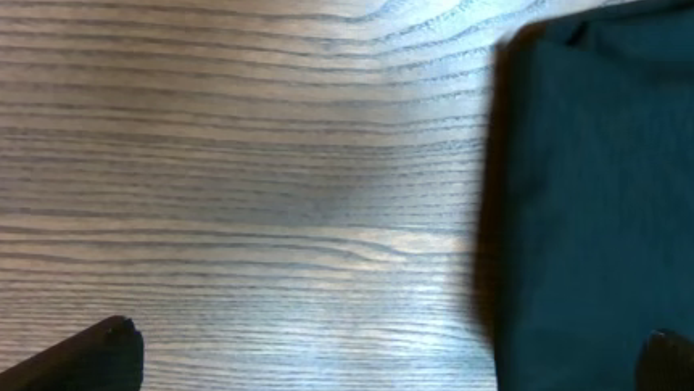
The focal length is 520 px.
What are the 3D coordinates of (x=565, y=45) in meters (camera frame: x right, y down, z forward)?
(0.096, -0.065, 0.217)

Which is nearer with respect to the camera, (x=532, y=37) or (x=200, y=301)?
(x=532, y=37)

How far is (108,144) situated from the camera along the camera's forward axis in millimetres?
239

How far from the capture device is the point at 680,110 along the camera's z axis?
0.211 metres

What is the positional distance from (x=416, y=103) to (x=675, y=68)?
0.115 m

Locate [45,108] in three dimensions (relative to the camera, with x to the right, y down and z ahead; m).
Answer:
(-0.129, -0.038, 0.234)

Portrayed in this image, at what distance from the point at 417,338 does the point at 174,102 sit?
0.545 ft

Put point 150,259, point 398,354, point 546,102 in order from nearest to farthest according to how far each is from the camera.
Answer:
point 546,102 → point 150,259 → point 398,354

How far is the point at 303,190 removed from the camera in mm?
248

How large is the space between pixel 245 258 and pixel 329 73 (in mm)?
97

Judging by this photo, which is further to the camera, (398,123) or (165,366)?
(165,366)

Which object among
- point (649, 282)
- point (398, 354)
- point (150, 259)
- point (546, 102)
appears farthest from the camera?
point (398, 354)

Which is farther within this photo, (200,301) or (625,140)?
(200,301)

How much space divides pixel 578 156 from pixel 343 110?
0.104m

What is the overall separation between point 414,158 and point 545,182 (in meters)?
0.061

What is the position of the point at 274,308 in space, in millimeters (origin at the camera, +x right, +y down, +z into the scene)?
(-35, 55, 267)

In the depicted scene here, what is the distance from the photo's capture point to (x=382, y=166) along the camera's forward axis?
9.63 inches

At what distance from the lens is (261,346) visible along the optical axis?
10.79 inches

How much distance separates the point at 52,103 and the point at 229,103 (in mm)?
75

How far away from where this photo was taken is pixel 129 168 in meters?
0.243

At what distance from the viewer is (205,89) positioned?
0.232 meters

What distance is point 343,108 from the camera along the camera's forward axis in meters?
0.235

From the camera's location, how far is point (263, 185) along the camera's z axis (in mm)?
246
